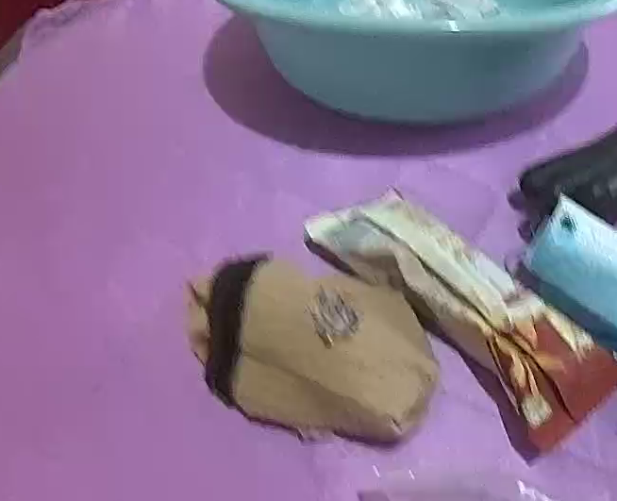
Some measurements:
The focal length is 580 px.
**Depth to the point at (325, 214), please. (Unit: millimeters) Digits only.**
307

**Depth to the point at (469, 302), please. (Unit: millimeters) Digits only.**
228

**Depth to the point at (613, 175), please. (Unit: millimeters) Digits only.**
248

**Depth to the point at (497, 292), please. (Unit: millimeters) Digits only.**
227

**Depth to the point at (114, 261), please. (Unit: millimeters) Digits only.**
306

